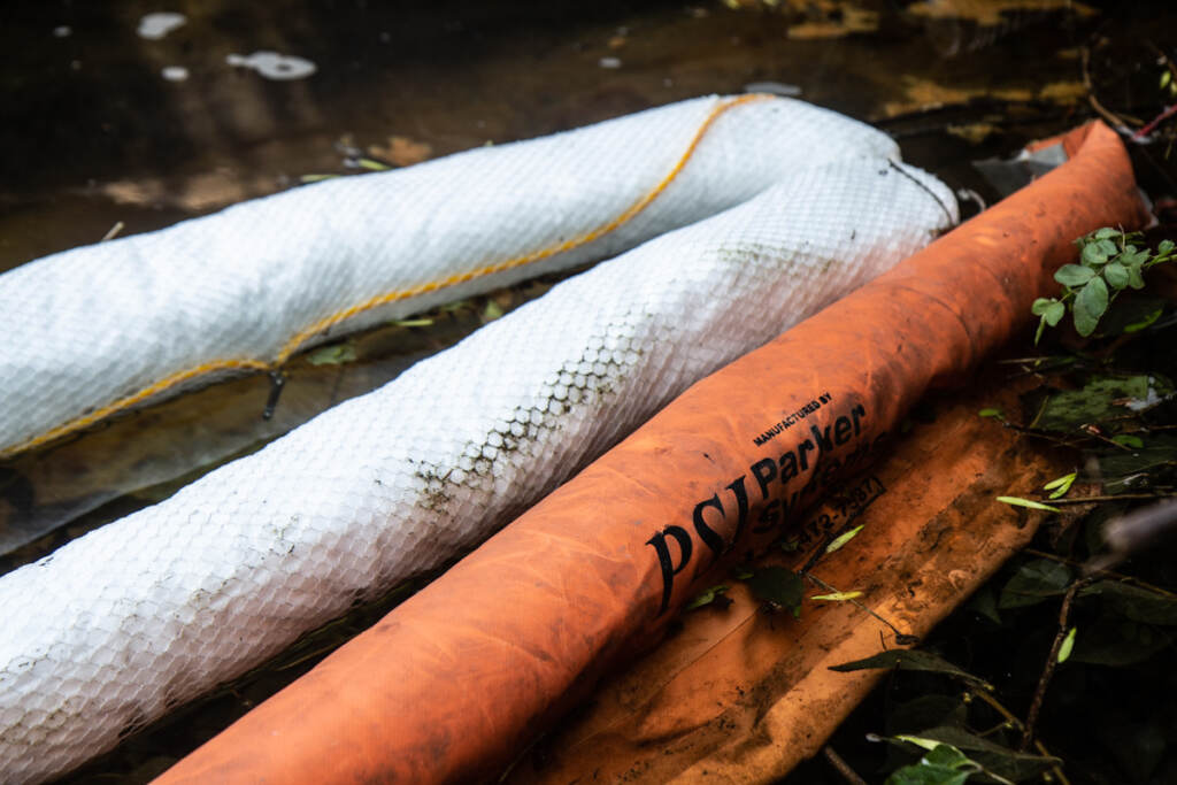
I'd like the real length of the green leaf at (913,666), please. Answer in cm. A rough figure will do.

15

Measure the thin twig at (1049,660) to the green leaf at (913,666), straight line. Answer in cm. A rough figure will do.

15

